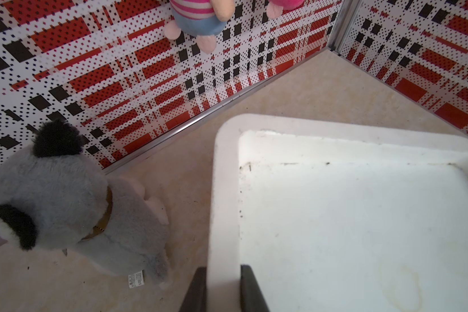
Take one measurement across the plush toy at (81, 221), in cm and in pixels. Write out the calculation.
True size ≈ 21.6 cm
Endpoints: (8, 158), (138, 271)
Size in pixels = √((138 - 8)² + (271 - 158)²) = 172 px
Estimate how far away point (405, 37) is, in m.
0.499
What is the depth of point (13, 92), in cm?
27.9
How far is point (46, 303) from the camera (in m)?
0.326
